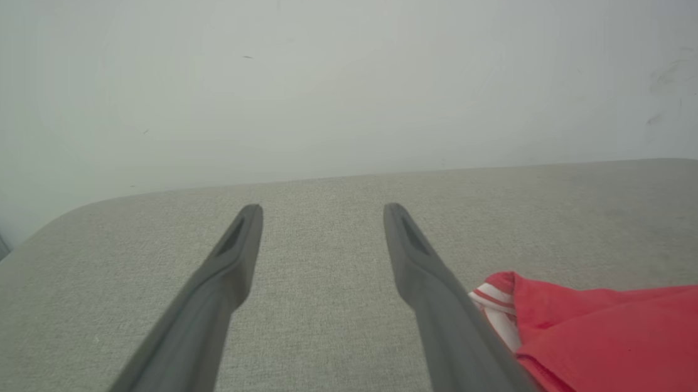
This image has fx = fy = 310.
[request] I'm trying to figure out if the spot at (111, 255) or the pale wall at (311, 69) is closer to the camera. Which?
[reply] the spot at (111, 255)
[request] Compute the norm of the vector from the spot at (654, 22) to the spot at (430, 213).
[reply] 641 millimeters
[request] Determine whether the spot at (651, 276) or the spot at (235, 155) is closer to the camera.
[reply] the spot at (651, 276)
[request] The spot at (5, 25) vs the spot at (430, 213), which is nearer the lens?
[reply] the spot at (430, 213)
